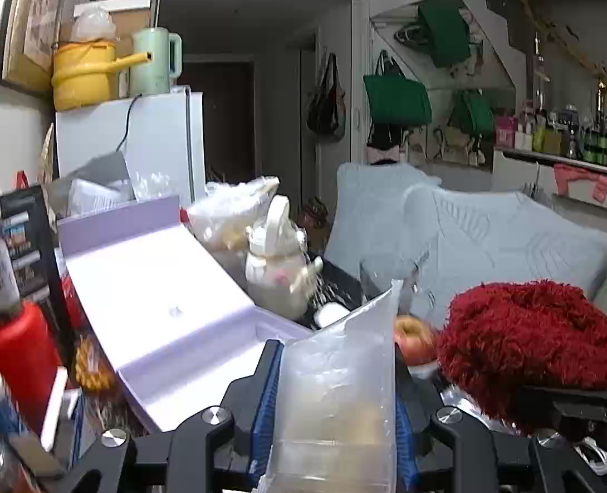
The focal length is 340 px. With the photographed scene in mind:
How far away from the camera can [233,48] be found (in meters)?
3.327

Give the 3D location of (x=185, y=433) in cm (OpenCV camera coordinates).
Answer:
(-2.9, 4.5, 7.0)

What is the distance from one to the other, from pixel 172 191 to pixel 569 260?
2.902ft

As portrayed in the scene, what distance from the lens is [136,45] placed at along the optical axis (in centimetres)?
90.8

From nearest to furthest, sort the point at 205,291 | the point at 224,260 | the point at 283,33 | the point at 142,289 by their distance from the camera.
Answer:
the point at 142,289 → the point at 205,291 → the point at 224,260 → the point at 283,33

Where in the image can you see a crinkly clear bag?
[330, 437]

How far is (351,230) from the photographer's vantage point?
3.602ft

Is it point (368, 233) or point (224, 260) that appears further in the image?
point (368, 233)

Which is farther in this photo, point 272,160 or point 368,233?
point 272,160

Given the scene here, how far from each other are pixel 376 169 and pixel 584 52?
1583 mm

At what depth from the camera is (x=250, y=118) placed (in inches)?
152.12

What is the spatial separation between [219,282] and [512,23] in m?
2.167

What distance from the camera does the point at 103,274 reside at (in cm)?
43.8

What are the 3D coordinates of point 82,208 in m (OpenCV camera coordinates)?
(-0.430, -0.078, 0.562)

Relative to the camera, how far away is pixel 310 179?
3.240 meters

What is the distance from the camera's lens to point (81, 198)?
563mm

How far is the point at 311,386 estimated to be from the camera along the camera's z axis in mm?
85

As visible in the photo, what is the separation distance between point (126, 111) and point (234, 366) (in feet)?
2.983
